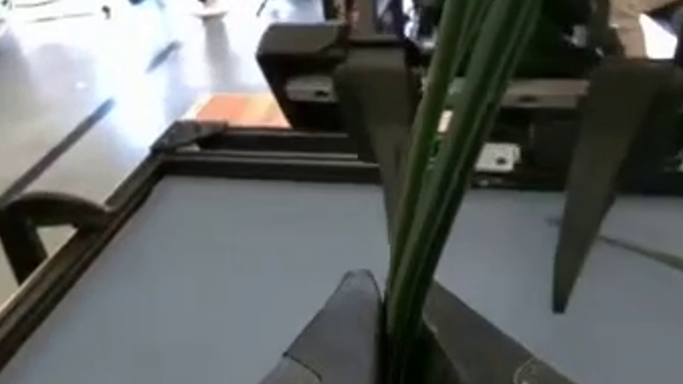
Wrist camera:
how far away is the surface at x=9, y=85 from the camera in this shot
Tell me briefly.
302.6 cm, roughly.
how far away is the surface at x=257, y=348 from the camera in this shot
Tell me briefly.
42.5 cm, roughly.
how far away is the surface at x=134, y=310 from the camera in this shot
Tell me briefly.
46.6 cm, roughly.
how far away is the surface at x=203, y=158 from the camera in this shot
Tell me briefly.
61.2 cm, roughly.
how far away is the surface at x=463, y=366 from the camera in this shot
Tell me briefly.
7.3 cm, roughly.
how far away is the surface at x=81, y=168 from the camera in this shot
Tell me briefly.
228.7 cm, roughly.
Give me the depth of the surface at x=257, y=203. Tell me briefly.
About 57.0 cm from the camera.
